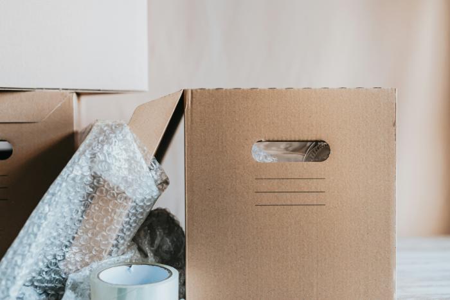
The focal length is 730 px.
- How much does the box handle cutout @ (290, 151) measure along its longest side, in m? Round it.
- about 0.09 metres
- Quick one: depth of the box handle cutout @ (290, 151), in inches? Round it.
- about 35 inches
